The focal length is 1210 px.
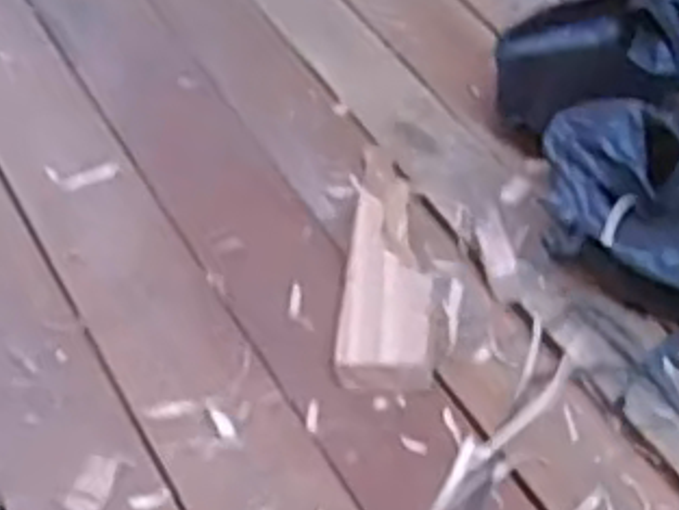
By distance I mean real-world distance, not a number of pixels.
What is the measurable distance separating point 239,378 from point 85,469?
10.8 cm

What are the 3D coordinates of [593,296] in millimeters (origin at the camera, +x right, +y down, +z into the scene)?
(175, 29, 819)

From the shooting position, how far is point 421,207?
897 millimetres

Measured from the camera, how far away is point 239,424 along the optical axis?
79.6 cm

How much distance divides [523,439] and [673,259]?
149 mm

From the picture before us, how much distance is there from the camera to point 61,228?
93.8 cm

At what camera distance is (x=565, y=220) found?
76.3 cm

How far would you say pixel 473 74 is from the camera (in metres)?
1.01

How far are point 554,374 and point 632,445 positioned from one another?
7.5cm

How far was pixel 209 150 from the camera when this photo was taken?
0.99 m

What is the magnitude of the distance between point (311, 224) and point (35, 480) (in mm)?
260

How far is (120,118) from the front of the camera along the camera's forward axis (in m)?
1.02

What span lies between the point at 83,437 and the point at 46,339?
91 mm

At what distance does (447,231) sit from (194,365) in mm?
199

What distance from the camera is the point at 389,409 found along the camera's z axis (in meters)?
0.78

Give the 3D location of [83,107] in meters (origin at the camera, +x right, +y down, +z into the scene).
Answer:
(-0.204, -0.121, 1.036)

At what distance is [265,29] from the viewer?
1080 mm

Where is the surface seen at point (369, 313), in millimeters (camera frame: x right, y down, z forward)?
(21, 38, 800)
